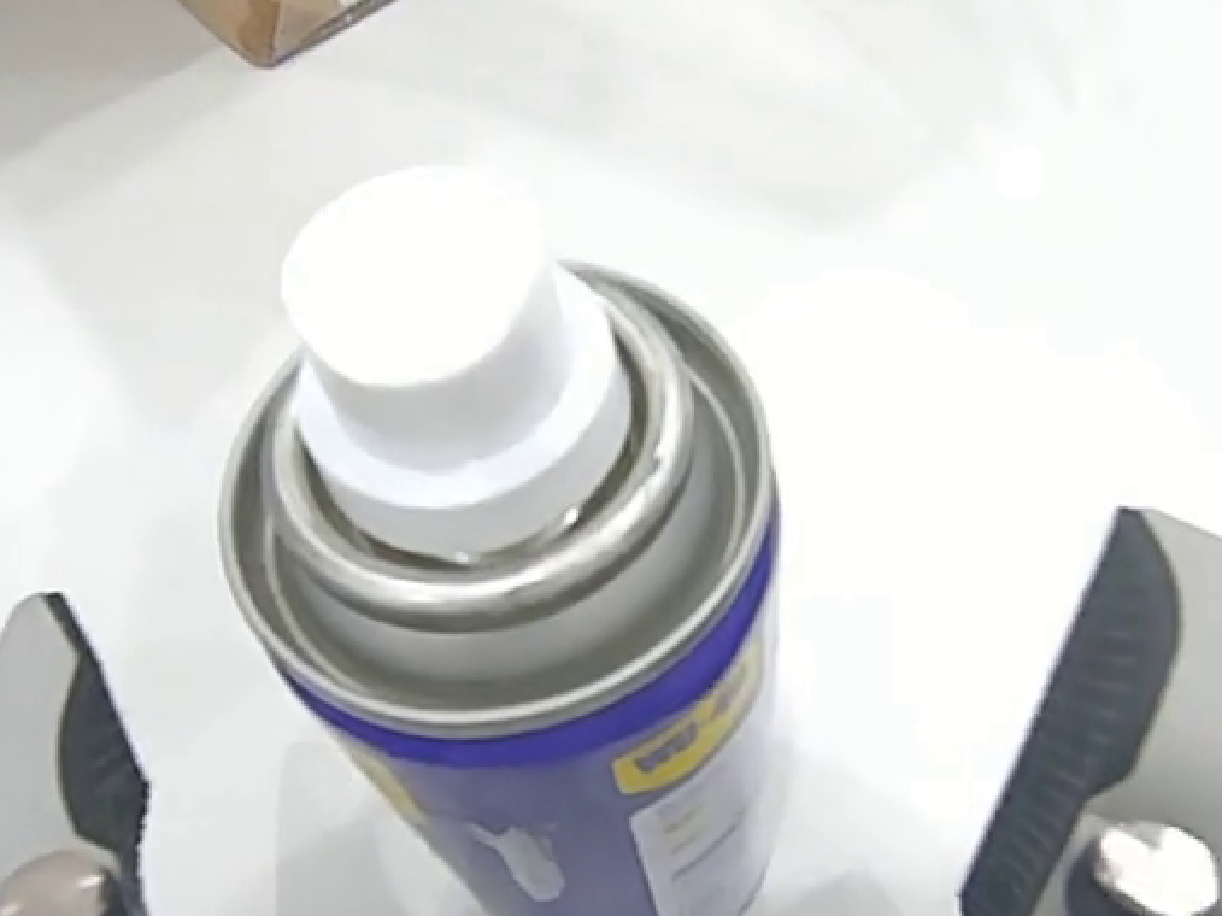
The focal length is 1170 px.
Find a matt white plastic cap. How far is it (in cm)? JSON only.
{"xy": [435, 321], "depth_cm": 7.8}
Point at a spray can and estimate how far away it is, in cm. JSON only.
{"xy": [526, 639], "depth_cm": 9.3}
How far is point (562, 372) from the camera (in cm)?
8.5
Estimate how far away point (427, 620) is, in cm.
9.1
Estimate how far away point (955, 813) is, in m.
0.17
